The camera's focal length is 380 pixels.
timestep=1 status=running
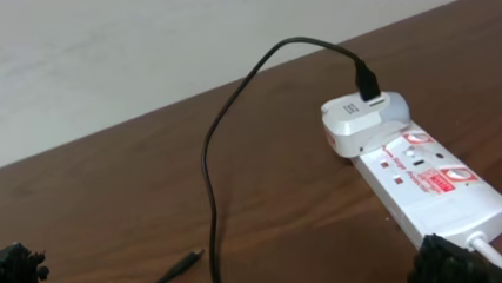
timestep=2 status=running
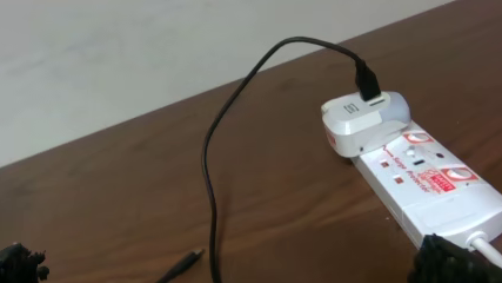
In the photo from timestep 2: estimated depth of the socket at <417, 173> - 30 centimeters.
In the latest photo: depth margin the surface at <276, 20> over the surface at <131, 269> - 25 centimeters.
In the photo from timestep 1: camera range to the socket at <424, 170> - 30 centimeters.
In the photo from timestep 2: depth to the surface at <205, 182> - 42 centimeters.
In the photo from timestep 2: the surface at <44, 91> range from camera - 58 centimeters.
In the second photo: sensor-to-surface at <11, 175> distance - 61 centimeters.
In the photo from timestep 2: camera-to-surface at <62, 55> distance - 56 centimeters.
